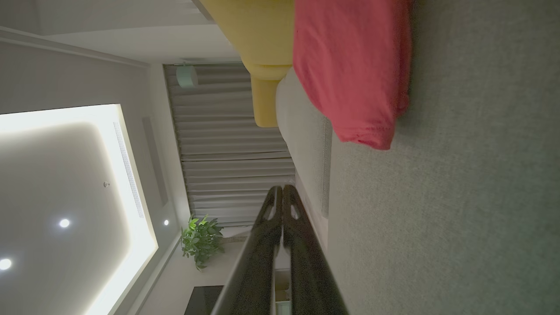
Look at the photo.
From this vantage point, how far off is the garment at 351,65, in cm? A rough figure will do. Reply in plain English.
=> From the viewpoint of this photo, the garment at 351,65 is 18cm away.
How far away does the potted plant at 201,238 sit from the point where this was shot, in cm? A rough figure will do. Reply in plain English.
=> From the lens, the potted plant at 201,238 is about 325cm away.
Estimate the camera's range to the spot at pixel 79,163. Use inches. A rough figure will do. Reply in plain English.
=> The z-distance from the camera to the spot at pixel 79,163 is 82in.
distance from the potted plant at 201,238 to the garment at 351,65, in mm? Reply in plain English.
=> The Euclidean distance from the potted plant at 201,238 to the garment at 351,65 measures 3570mm.
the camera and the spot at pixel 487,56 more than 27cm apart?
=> no
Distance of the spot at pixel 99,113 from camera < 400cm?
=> yes
